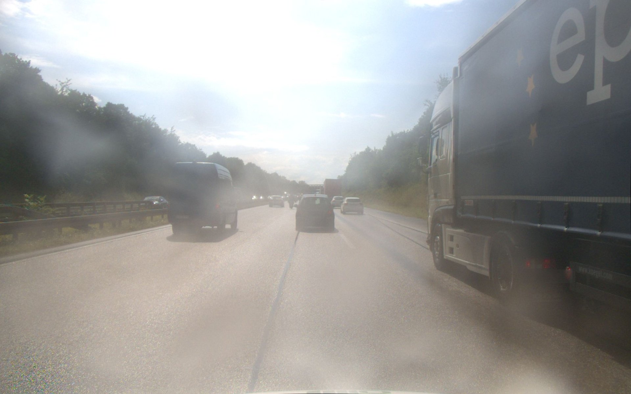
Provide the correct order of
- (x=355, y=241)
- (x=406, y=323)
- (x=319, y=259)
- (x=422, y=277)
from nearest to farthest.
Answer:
(x=406, y=323)
(x=422, y=277)
(x=319, y=259)
(x=355, y=241)

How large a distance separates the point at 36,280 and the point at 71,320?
134 inches

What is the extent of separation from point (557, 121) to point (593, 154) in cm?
95

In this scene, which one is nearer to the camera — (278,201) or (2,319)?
(2,319)

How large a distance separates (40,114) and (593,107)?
71.6 m

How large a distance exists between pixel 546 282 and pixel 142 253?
34.6ft

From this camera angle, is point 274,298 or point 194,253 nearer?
point 274,298

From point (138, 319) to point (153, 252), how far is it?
7.69 meters

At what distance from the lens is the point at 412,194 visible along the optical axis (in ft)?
211

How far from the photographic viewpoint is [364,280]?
31.8ft

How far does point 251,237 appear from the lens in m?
18.8

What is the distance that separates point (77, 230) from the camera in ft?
61.9

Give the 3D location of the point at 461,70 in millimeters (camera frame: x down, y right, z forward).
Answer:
(-2170, 2595, 9744)

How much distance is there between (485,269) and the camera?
8.46m

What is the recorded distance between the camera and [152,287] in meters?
8.62

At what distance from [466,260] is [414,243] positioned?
25.5 ft

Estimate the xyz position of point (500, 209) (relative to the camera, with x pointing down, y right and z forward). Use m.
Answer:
(0.21, 2.60, 7.69)

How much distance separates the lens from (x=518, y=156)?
281 inches

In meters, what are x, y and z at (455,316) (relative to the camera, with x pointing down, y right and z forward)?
(1.48, 1.72, 6.74)

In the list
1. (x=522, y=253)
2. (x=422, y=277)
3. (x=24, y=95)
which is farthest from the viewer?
(x=24, y=95)

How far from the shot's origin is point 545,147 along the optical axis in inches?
249

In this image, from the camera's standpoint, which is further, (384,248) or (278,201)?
(278,201)

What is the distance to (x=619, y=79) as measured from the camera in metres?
4.86
